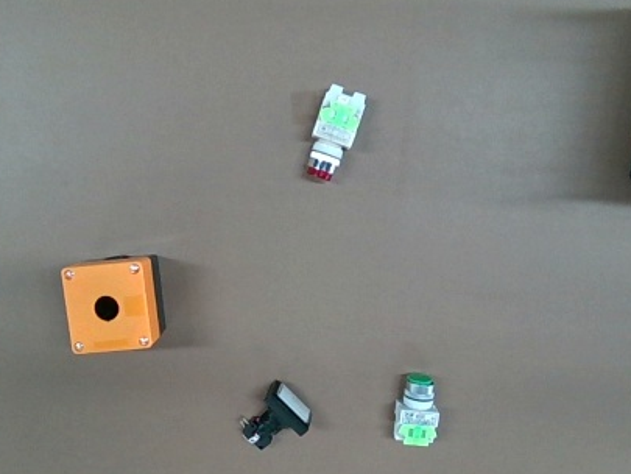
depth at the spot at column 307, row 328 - 22.8 inches.
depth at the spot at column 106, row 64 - 21.8 inches.
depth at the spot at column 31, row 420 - 22.7 inches.
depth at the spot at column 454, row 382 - 23.3 inches.
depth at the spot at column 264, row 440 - 22.5 inches.
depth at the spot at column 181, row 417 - 22.9 inches.
